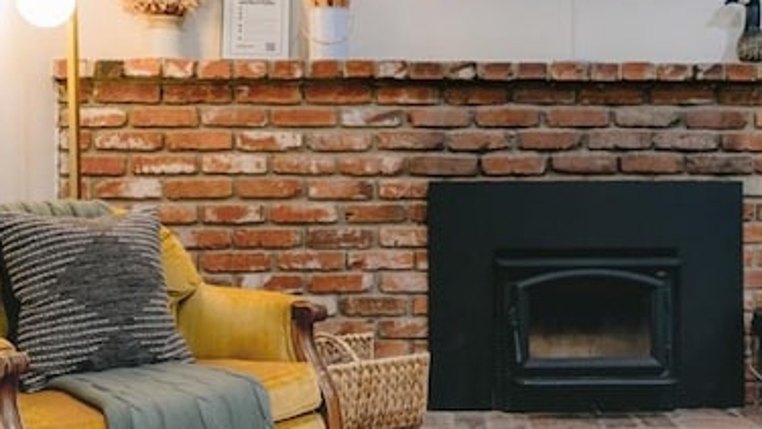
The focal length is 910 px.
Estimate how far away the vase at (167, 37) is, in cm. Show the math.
Opposite edges: (165, 15), (165, 58)
Actual span ≈ 15.3 cm
Span in the image = 58 - 15 = 43 px
Distance from the camera = focal length * actual span / span in the image = 910 * 15.3 / 43 = 323.8 cm
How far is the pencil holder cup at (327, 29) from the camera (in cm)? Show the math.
Opposite edges: (329, 6), (329, 59)
Actual span ≈ 18.7 cm
Span in the image = 59 - 6 = 53 px
Distance from the camera = focal length * actual span / span in the image = 910 * 18.7 / 53 = 321.1 cm
